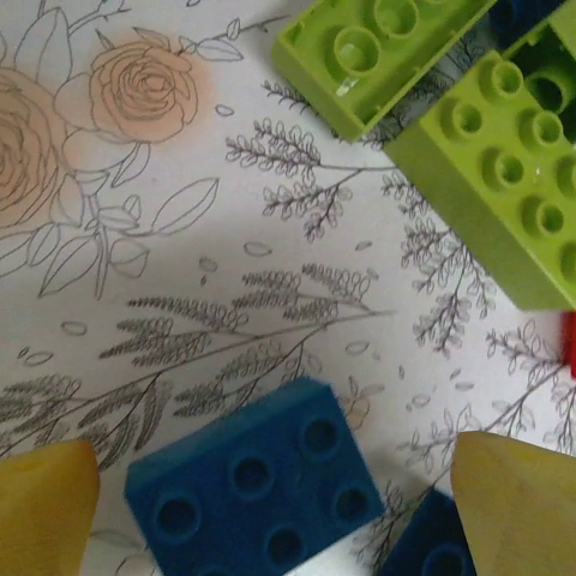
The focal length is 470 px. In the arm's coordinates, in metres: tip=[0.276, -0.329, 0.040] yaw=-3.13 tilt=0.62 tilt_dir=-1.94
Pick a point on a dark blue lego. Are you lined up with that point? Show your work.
Dark blue lego: pixel (256, 481)
Going straight down, the gripper lands at: (273, 458)
Error right in the image ≈ -0.004 m
Error up in the image ≈ -0.004 m
Image right, in the arm's axes = (cos(yaw), sin(yaw)) = (cos(-3.13), sin(-3.13)) = (-1.000, -0.012)
Image up, in the arm's axes = (-sin(yaw), cos(yaw)) = (0.012, -1.000)
Move = error right · image right + error up · image up = -0.004 · (-1.000, -0.012) + (-0.004) · (0.012, -1.000) = (0.004, 0.004) m
New position = tip + move = (0.276, -0.329) + (0.004, 0.004) = (0.280, -0.325) m
Distance to move = √(0.004² + 0.004²) = 0.006 m
Lined up (within 0.02 m)? 0.006 < 0.02, so yes
